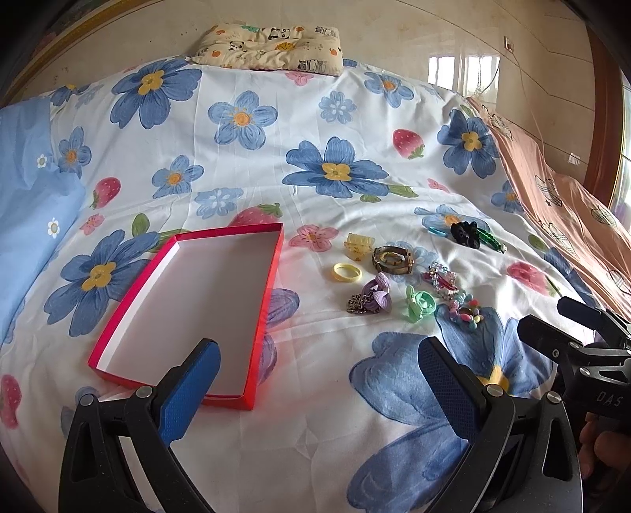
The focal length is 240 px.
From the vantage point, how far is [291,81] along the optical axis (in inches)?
20.34

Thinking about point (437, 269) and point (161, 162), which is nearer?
point (437, 269)

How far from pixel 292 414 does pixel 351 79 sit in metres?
0.811

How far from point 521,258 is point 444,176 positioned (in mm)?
430

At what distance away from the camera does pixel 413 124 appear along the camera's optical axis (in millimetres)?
654

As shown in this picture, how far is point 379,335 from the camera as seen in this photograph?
238 mm

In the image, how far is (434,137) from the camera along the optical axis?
2.201ft

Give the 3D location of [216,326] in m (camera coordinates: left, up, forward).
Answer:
(0.117, -0.064, 0.254)

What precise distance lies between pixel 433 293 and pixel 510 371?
0.476 feet

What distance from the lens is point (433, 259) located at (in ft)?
1.167

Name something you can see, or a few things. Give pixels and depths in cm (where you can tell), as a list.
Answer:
- panda-print pillow [272,45]
- light blue pillow [28,205]
- peach blanket [560,205]
- chain [358,304]
- shallow red box [189,312]: 27.5 cm

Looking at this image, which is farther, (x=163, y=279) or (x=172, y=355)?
(x=163, y=279)

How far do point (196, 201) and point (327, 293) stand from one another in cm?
38.7

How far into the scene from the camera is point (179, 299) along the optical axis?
29.5 cm

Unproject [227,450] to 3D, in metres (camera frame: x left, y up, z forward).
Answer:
(0.068, -0.132, 0.133)

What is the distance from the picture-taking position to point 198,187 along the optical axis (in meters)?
0.523

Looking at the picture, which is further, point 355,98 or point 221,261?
point 355,98

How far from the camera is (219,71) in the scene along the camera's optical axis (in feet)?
1.423
